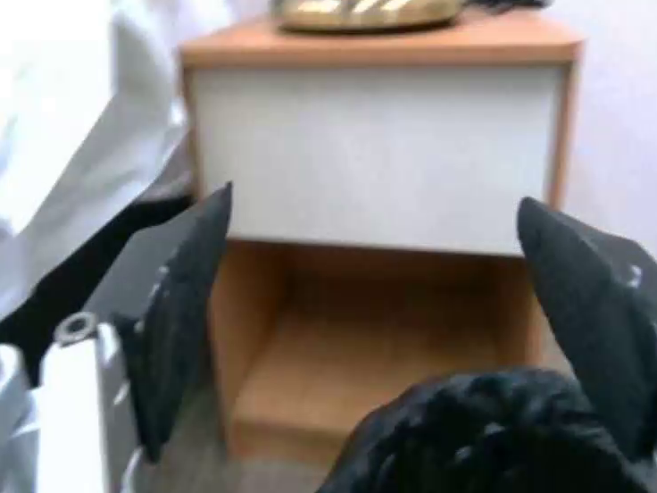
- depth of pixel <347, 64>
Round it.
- Depth: 40cm.
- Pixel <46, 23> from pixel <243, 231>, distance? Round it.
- That's roughly 27cm.
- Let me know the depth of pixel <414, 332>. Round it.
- It's about 69cm away.
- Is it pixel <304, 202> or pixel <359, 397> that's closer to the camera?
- Should be pixel <304, 202>.
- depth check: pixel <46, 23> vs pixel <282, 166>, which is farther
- Probably pixel <282, 166>.
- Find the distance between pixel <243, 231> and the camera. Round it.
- The depth is 50cm.
